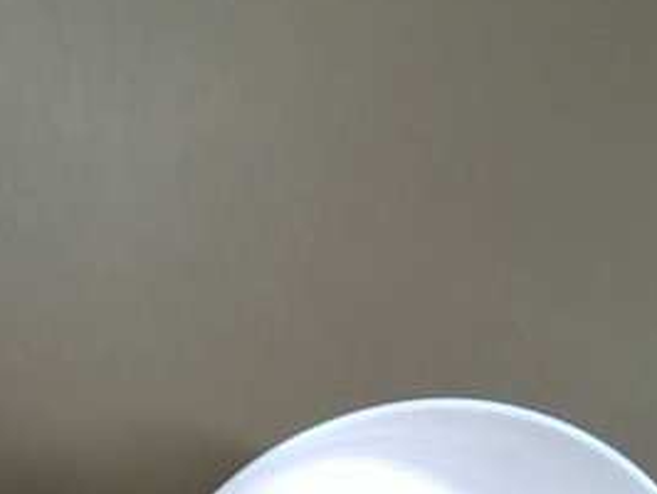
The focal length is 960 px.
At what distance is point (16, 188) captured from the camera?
0.288 metres

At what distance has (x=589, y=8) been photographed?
348mm

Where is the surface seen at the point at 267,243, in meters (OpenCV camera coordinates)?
(-0.020, -0.001, 0.313)

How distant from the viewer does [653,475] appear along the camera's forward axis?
1.160ft

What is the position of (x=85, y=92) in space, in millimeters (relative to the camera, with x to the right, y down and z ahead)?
(-75, -47, 296)

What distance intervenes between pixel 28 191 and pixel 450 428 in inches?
6.69

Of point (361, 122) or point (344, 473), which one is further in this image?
point (361, 122)

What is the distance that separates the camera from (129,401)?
0.297 metres

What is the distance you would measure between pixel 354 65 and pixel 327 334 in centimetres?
8.6

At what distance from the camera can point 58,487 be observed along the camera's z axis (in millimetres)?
289

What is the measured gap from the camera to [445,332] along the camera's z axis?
1.079 feet

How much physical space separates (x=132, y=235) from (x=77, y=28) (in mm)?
65

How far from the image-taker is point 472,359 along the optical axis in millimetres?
332

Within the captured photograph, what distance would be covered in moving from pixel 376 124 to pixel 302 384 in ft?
0.285

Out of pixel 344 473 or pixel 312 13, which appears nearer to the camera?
pixel 344 473

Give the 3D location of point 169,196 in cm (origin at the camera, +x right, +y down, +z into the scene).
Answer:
(-5.1, -1.6, 30.4)

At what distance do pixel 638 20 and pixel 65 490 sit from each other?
0.245m

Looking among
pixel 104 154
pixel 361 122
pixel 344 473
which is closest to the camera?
pixel 344 473

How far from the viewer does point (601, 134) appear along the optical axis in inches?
13.71

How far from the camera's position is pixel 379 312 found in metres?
0.322

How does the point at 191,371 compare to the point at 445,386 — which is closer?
the point at 191,371

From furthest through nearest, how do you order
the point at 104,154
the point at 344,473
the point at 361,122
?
the point at 361,122
the point at 104,154
the point at 344,473

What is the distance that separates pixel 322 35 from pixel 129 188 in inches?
3.09
